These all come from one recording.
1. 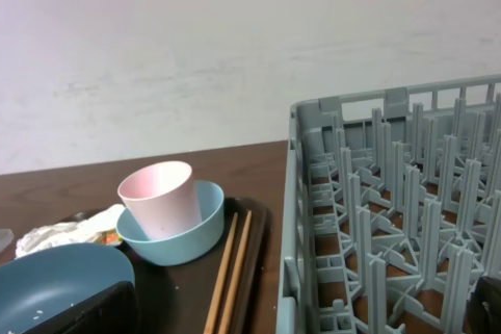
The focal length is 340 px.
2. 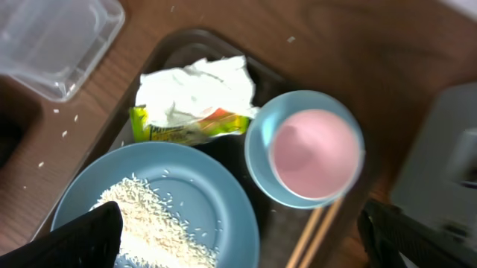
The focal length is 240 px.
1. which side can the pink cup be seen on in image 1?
left
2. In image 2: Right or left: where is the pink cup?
right
